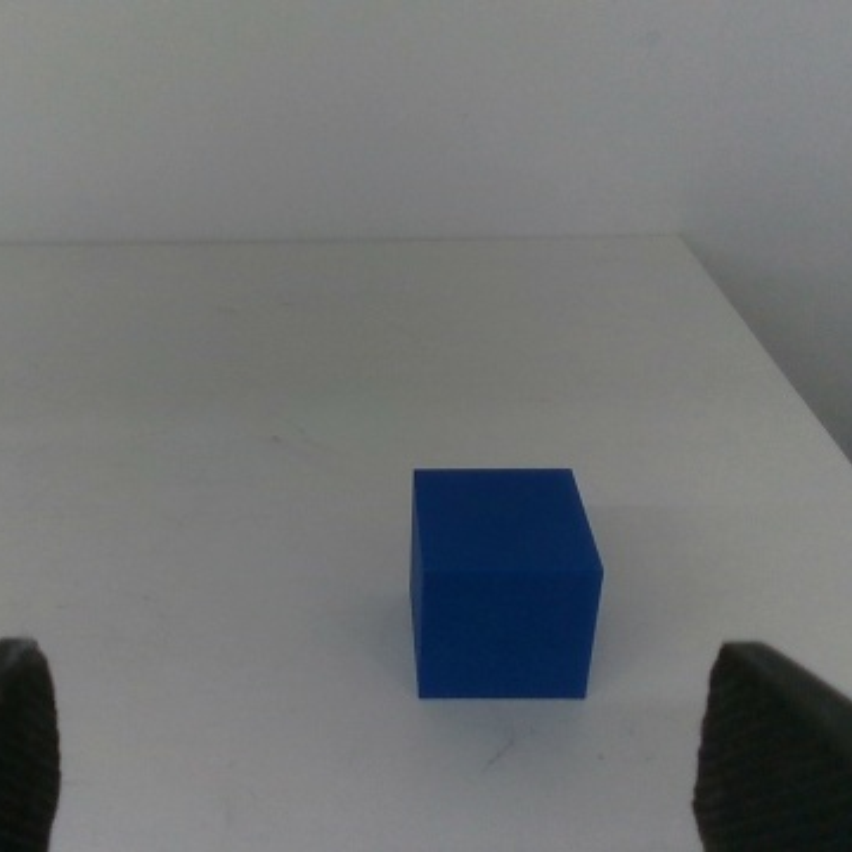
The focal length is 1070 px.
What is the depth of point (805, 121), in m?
0.60
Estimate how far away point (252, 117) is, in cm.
60.6
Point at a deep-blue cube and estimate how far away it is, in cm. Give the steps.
Position in the image: (507, 569)
Edge pixels: (507, 469), (507, 696)
Size in the image = 696 − 469 = 227 px
True size ≈ 6.8 cm
Distance = focal length × true size ÷ size in the image = 1070 × 6.8 ÷ 227 = 32.1 cm
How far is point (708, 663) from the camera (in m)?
0.34
